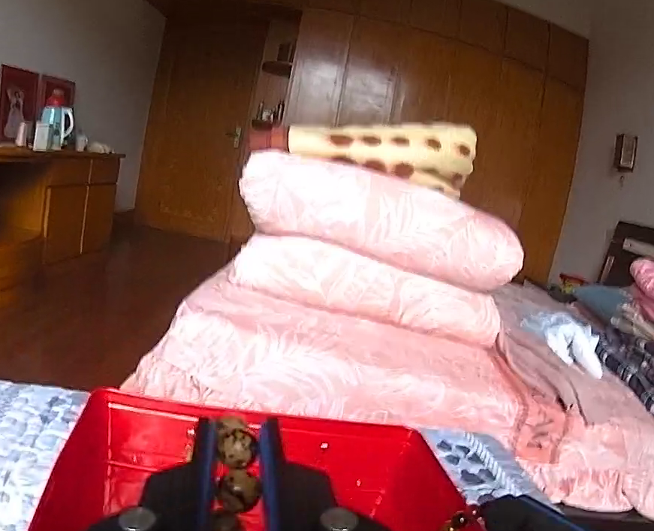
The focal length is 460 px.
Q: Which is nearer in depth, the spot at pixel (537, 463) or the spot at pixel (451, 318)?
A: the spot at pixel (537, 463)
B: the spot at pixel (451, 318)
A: A
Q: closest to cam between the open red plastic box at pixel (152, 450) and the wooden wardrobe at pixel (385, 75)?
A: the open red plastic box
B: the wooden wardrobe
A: A
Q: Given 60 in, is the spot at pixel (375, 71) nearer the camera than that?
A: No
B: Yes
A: A
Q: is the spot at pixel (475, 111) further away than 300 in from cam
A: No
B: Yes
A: A
